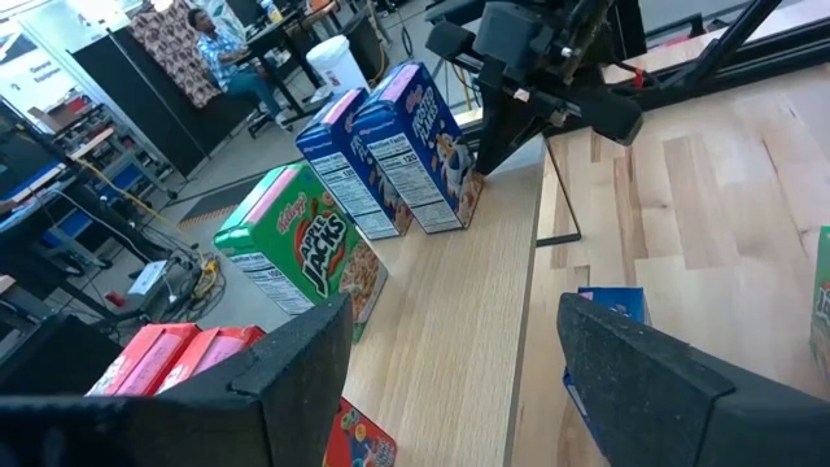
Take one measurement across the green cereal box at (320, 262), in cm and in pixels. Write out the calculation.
Actual size ≈ 12.6 cm
Edge pixels: (249, 193), (370, 310)
Size in pixels = √((370 - 249)² + (310 - 193)²) = 168 px
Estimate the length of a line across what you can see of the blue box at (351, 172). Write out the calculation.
Actual size ≈ 12.7 cm
Edge pixels: (326, 104), (375, 238)
Size in pixels = √((375 - 326)² + (238 - 104)²) = 143 px
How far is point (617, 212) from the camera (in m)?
0.482
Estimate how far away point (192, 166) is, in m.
4.959
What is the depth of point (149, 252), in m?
3.076
